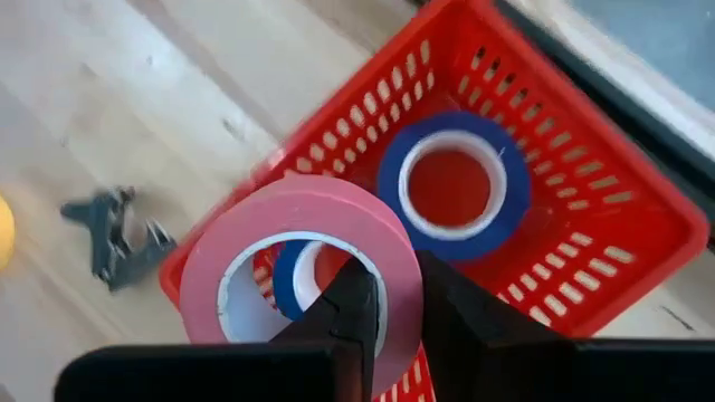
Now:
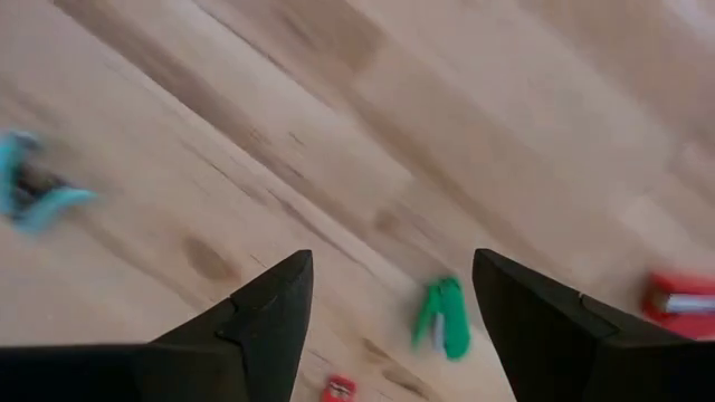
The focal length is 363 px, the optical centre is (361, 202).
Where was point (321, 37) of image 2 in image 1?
out of view
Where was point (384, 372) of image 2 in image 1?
out of view
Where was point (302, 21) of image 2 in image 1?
out of view
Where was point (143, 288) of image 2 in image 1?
out of view
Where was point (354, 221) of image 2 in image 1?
out of view
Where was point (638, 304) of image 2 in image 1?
out of view
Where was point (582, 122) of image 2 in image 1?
out of view
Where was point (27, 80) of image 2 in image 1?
out of view
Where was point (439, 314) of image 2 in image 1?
out of view
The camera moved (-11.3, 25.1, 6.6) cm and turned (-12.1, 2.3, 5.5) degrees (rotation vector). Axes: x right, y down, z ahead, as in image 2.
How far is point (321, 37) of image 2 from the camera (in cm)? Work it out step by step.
Same point in image 1: out of view, so can't triangulate
Depth by eye ≈ 17.0 cm
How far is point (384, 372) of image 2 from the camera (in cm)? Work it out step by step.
Same point in image 1: out of view, so can't triangulate
Depth by eye ≈ 20.3 cm
